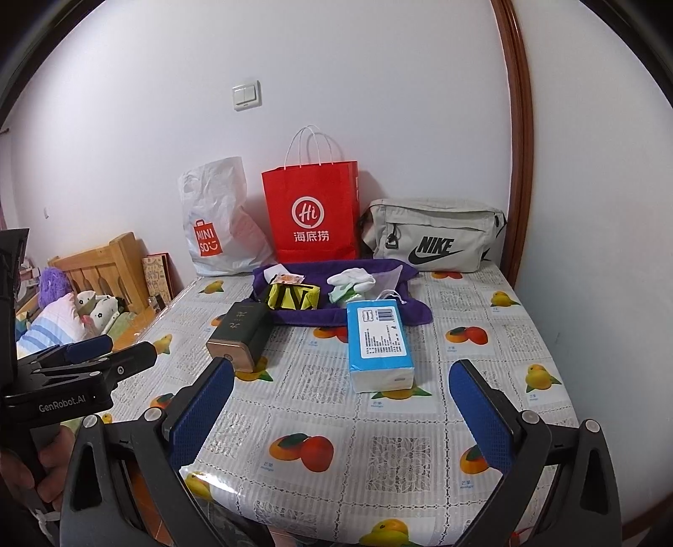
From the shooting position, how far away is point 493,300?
1.727 ft

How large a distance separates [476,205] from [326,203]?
39.6cm

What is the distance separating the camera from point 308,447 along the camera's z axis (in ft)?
0.95

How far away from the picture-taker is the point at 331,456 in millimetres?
276

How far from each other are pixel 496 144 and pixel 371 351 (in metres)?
0.70

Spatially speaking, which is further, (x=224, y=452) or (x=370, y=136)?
(x=370, y=136)

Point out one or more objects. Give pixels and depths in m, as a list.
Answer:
- blue tissue pack (378, 341): 0.373 m
- purple cloth (418, 313): 0.483 m

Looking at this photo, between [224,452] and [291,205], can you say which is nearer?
[224,452]

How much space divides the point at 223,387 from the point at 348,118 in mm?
728

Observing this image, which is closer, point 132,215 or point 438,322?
point 438,322

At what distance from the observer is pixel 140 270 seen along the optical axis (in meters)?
0.89

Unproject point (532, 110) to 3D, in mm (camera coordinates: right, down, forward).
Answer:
(543, -503, 457)

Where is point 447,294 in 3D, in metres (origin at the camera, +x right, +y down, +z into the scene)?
(0.244, 0.019, 0.566)

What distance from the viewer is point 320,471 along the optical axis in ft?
0.85

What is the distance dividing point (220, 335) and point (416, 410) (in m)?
0.33

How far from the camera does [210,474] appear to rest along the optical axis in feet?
0.79

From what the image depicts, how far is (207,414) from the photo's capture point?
0.08m

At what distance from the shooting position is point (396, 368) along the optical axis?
33.3 cm
